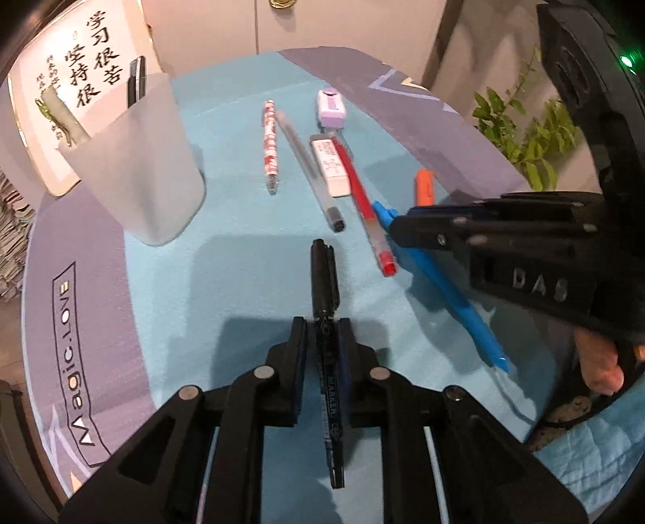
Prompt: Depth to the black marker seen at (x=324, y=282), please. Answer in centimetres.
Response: Maybe 12.9 cm.

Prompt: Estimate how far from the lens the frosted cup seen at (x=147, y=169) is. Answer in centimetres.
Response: Approximately 9.8 cm.

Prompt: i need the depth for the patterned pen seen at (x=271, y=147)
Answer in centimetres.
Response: It's 17.8 cm away.

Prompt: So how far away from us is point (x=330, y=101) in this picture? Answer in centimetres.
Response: That's 20.1 cm.

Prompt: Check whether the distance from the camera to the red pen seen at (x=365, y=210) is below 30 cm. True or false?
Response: true

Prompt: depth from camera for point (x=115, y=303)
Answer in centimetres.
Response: It's 12.2 cm away.

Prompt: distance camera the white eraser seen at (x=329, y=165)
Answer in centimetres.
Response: Close to 16.9 cm.

